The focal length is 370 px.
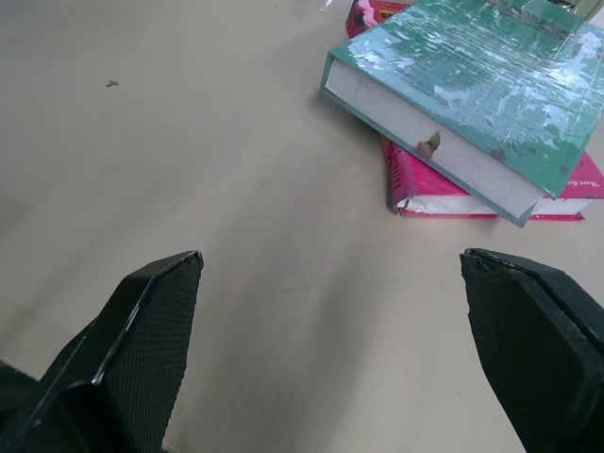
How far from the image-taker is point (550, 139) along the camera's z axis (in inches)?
9.38

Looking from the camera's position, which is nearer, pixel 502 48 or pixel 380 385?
pixel 380 385

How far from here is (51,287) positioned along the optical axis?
17.6cm

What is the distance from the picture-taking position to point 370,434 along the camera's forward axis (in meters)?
0.171

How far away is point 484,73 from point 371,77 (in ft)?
0.317

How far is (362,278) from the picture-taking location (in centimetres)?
21.8

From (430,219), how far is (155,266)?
21.3 centimetres

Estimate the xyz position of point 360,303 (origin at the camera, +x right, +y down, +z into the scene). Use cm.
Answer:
(3.5, 4.3, 20.9)

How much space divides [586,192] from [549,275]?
24.4 centimetres

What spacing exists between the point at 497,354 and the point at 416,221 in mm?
179

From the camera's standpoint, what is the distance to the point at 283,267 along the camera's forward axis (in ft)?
0.694

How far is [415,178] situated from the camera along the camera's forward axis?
0.240 m

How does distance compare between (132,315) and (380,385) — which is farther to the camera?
(380,385)

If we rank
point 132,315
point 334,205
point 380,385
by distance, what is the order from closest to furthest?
point 132,315, point 380,385, point 334,205

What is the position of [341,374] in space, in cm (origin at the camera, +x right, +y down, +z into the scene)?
(2.2, 7.4, 18.5)

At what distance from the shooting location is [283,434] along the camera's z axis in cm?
16.5

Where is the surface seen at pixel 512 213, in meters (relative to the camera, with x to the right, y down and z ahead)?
(0.134, -0.008, 0.229)

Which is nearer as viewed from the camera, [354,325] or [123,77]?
[354,325]

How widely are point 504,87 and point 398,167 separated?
0.339 ft

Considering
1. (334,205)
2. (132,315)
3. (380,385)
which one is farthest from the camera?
(334,205)

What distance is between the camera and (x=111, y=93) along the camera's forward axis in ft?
0.855

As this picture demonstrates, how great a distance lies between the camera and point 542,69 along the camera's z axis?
292 millimetres

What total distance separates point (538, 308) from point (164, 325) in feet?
0.234
